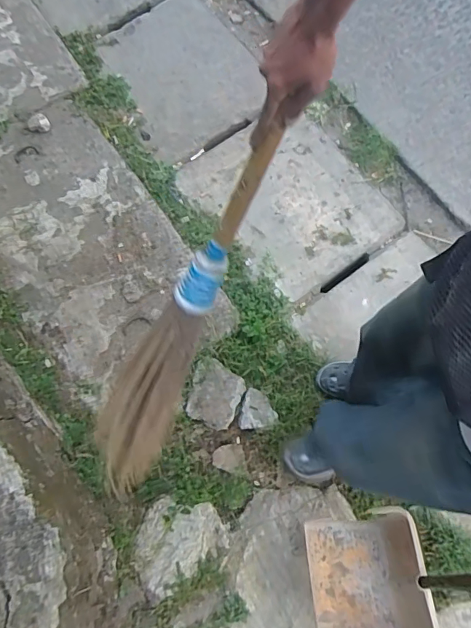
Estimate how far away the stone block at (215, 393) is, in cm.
121.8
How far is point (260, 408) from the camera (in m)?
1.206
